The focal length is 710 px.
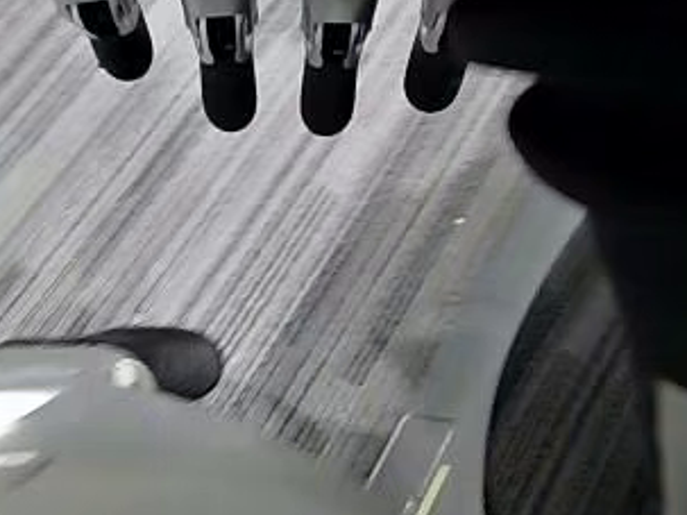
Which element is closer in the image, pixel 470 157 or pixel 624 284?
pixel 624 284

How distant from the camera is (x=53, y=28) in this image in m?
0.573

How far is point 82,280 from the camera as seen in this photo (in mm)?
563

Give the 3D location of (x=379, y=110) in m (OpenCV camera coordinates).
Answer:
(0.033, -0.137, 0.651)

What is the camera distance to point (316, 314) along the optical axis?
0.614 metres

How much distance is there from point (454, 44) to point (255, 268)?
0.536 meters

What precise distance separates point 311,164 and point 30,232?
0.796ft

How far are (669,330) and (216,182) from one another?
21.74 inches

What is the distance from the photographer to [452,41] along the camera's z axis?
0.074m

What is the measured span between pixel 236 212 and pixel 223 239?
2.6cm

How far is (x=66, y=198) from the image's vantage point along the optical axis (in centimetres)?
56.5

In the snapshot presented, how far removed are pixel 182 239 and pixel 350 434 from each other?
217 millimetres

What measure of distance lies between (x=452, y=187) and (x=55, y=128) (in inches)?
14.00

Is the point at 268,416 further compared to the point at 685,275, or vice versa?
the point at 268,416

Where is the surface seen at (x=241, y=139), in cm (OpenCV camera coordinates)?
(-9.0, -10.3, 61.0)

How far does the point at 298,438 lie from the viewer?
0.600m

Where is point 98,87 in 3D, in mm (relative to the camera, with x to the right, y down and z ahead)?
(-207, -144, 580)

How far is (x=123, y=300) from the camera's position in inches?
22.44

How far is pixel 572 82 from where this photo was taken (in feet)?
0.207

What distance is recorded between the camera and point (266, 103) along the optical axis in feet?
2.034

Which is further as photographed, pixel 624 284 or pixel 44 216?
pixel 44 216
